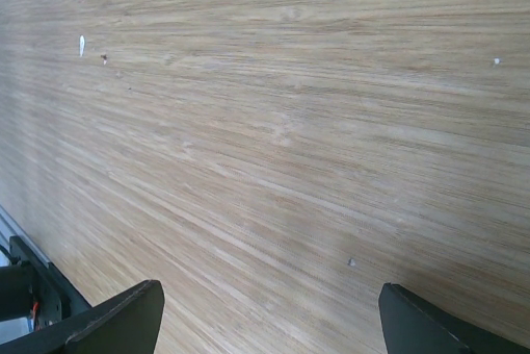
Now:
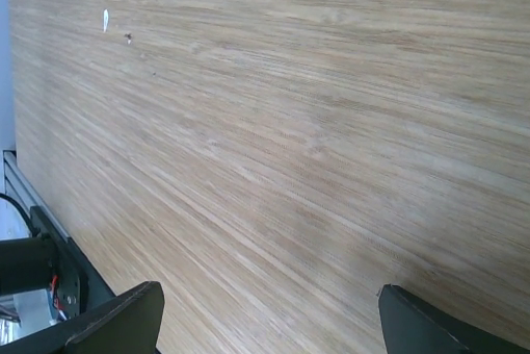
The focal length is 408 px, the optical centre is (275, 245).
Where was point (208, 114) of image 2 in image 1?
[182, 118]
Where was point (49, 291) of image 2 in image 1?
[30, 318]
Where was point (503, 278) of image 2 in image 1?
[459, 228]
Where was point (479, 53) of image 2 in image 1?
[418, 28]
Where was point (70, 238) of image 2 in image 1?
[50, 263]
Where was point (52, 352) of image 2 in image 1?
on the gripper
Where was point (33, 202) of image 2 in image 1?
[13, 232]
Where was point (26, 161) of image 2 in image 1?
[5, 193]
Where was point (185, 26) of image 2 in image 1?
[157, 40]
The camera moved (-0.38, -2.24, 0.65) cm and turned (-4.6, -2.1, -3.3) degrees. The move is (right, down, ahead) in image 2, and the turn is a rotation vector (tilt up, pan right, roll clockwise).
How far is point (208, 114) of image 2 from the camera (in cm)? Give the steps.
Match in image 1: (182, 118)
Lens distortion: small
Without the rotation = (182, 118) rotated by (4.6, 2.1, 3.3) degrees = (204, 77)
Disparity in y = 77 - 114 = -37 px
Pixels from centre = 77 - 245 = -168 px
Depth = (focal length * move down - pixels from centre * move ahead) / disparity = (408 * (-2.24) - (-168) * 0.65) / (-37) = (-913.92 - (-109.2)) / (-37) = -804.72 / (-37) = 21.7 cm
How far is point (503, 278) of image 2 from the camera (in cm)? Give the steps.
Match in image 1: (459, 228)
Lens distortion: small
Without the rotation = (459, 228) rotated by (4.6, 2.1, 3.3) degrees = (480, 206)
Disparity in y = 206 - 278 = -72 px
Pixels from centre = 206 - 245 = -39 px
Depth = (focal length * move down - pixels from centre * move ahead) / disparity = (408 * (-2.24) - (-39) * 0.65) / (-72) = (-913.92 - (-25.35)) / (-72) = -888.57 / (-72) = 12.3 cm
